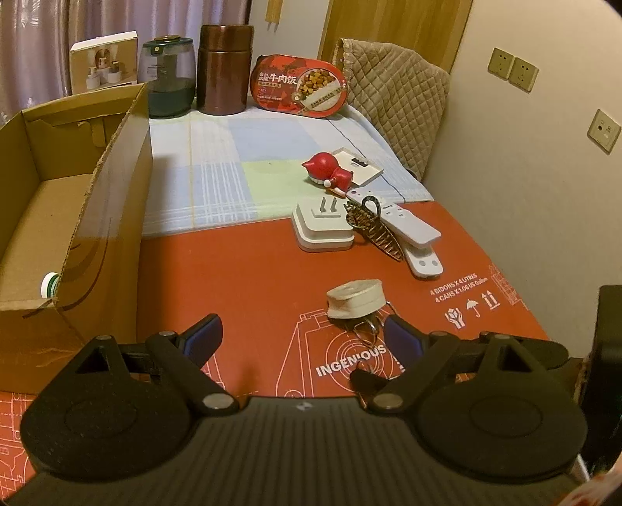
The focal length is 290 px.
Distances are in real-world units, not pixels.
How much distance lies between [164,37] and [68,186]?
0.338m

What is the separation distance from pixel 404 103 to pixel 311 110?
0.340 meters

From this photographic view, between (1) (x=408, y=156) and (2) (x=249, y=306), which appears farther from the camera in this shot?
(1) (x=408, y=156)

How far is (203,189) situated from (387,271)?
251 millimetres

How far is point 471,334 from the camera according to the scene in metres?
0.266

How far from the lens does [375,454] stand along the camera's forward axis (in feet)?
0.144

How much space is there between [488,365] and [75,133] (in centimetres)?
47.6

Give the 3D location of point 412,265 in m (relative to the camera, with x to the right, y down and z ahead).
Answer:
(0.122, 0.020, 0.309)

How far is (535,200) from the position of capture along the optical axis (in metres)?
0.636

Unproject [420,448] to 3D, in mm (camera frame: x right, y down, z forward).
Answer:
(23, 40, 44)

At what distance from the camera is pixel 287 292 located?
0.896ft

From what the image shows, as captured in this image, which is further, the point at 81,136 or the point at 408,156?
the point at 408,156

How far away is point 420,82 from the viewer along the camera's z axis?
704mm

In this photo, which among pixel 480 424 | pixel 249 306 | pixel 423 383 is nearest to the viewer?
pixel 480 424

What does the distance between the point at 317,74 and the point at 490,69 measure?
23.45 inches

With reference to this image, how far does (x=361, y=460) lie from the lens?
0.140ft

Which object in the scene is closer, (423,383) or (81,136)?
(423,383)

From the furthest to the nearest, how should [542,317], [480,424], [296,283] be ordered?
[542,317], [296,283], [480,424]

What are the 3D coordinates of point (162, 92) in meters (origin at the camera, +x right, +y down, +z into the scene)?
(-0.274, -0.301, 0.457)

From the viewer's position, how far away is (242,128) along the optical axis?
0.503 meters

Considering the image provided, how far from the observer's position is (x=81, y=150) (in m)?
0.310

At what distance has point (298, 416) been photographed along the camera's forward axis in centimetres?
5.6

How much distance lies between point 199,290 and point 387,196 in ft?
0.965
